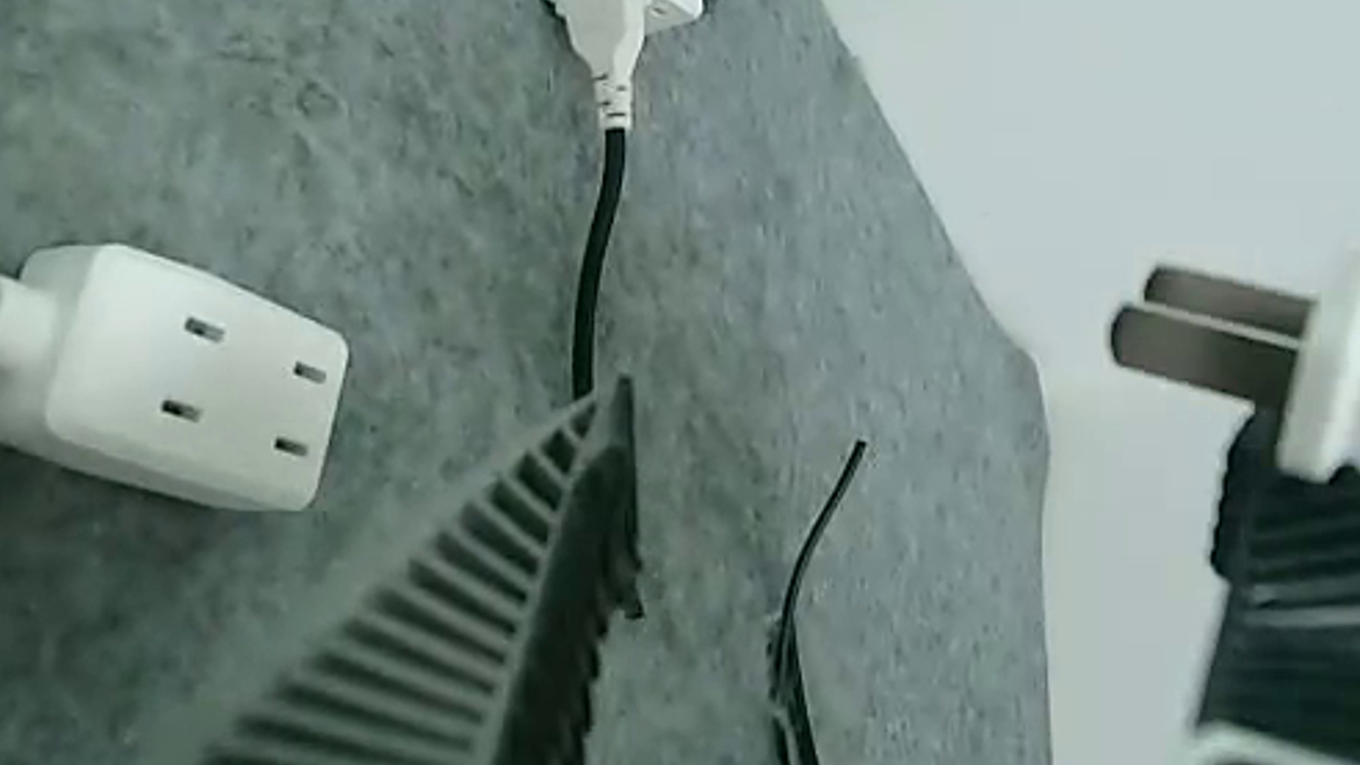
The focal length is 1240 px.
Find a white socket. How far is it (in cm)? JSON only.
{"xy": [147, 382], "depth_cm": 17.0}
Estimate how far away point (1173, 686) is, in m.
0.70
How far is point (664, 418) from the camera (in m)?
0.34
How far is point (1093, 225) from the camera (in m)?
0.67
